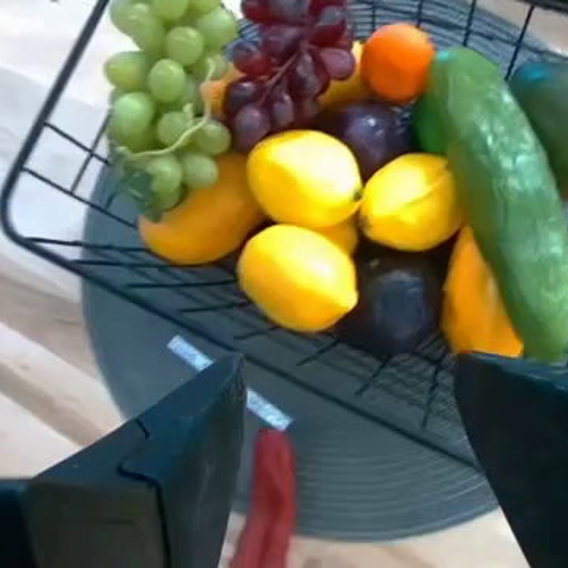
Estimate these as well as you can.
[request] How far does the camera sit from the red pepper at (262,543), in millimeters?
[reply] 291 mm
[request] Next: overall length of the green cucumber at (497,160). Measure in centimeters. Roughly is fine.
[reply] 16 cm
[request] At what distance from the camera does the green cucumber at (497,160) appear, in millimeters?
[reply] 246 mm
